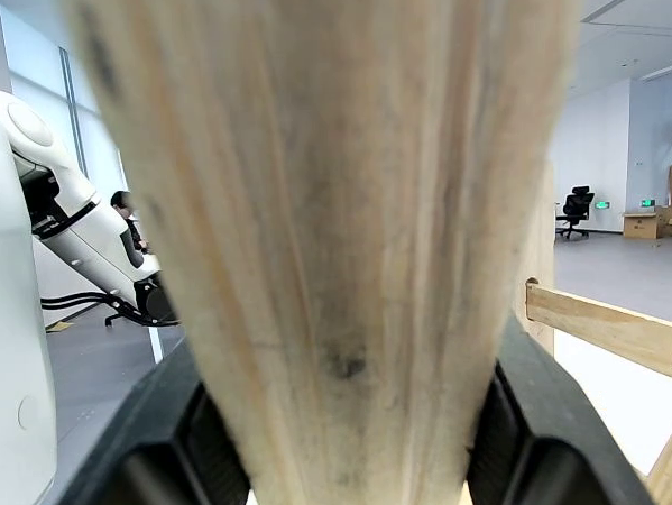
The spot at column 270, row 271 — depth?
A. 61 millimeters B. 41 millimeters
A
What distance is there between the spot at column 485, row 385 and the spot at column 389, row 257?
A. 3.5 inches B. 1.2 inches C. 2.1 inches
B
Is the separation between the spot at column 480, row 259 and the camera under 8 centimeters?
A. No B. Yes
B
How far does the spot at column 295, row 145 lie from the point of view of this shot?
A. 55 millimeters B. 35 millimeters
A
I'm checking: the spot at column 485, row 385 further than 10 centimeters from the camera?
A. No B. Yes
A
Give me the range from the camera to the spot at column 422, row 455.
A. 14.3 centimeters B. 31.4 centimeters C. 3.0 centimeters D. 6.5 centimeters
D
